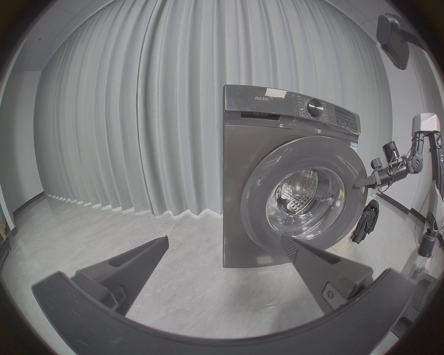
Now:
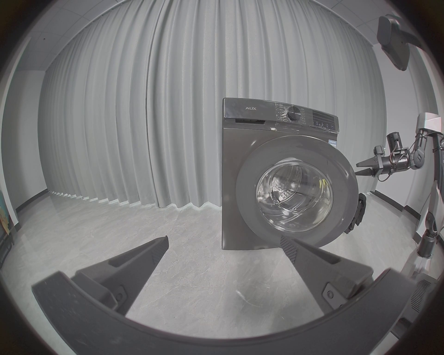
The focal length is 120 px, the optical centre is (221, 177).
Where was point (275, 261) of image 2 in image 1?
[283, 279]
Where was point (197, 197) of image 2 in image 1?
[195, 204]
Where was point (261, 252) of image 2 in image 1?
[267, 269]
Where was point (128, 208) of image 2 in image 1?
[121, 215]
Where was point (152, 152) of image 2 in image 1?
[143, 155]
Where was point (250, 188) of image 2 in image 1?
[259, 204]
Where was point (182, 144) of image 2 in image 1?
[177, 145]
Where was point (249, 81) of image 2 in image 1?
[252, 74]
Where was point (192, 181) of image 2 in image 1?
[190, 186]
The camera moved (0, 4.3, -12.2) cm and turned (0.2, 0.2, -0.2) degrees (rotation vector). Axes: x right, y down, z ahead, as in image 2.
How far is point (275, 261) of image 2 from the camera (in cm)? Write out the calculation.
Same point in image 1: (283, 279)
Lens distortion: too large to triangulate
Depth by eye ≈ 60.4 cm
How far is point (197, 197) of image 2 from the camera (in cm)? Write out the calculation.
Same point in image 1: (195, 204)
Lens distortion: small
Corrected for the turn = (195, 204) rotated by (-0.2, -0.2, 0.2) degrees = (194, 204)
Shift in y = 204 - 197 = 7 px, too small to triangulate
Depth by eye ≈ 112.2 cm
